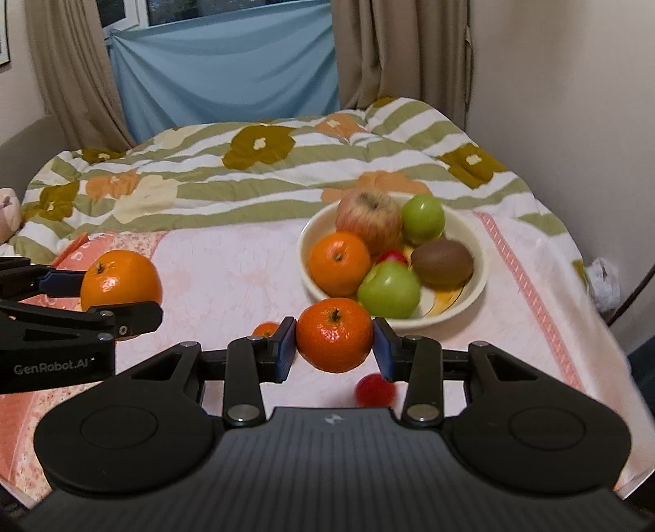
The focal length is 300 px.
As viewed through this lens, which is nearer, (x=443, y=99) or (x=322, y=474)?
(x=322, y=474)

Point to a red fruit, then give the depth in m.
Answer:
(374, 390), 0.204 m

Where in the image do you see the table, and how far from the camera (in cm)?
(229, 262), 34.8 cm

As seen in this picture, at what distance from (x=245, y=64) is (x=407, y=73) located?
2.521 ft

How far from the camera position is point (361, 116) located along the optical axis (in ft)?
4.008

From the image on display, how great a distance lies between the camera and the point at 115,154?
47.89 inches

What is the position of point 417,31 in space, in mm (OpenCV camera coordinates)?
(368, -935, 1012)

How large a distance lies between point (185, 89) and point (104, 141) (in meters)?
0.519

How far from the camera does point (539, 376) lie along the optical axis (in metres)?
0.064

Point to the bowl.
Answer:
(475, 295)

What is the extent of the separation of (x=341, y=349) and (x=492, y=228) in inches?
13.05

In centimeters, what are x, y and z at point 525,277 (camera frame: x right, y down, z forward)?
(22.4, 3.0, 30.2)

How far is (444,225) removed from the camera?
324mm

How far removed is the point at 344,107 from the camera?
1283 millimetres

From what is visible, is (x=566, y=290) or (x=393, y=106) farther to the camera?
(x=393, y=106)

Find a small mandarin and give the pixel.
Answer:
(266, 328)

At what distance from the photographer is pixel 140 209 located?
788mm

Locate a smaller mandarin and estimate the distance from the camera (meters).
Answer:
[333,332], 0.120 meters

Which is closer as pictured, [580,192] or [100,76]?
[580,192]

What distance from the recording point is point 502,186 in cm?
70.4

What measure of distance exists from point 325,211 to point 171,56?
1438 mm

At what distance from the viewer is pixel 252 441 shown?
48 mm
